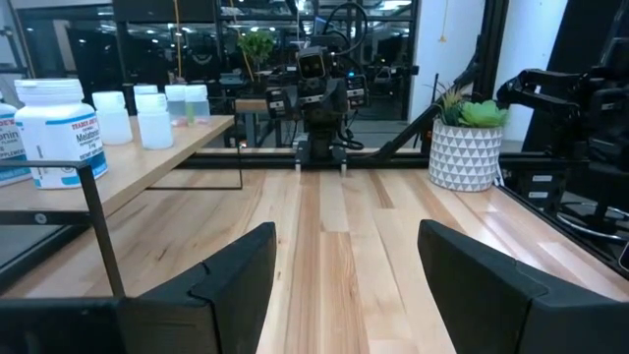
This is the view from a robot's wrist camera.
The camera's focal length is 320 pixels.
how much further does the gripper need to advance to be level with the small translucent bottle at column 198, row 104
It's 15.8 in.
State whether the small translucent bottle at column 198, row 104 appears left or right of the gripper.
Left, I think.
